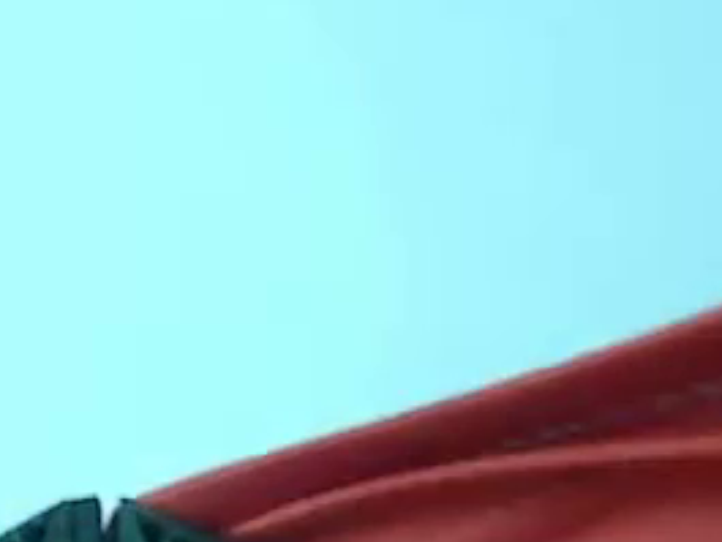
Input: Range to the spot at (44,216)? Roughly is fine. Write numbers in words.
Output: forty-nine centimetres
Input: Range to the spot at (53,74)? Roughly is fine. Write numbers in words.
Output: forty-seven centimetres
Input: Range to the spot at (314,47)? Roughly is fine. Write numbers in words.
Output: forty-seven centimetres
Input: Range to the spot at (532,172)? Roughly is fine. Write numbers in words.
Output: forty-nine centimetres
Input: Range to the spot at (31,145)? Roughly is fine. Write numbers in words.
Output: forty-seven centimetres
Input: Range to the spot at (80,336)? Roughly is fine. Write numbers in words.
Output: fifty centimetres
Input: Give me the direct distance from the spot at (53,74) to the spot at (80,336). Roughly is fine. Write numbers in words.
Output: eleven centimetres
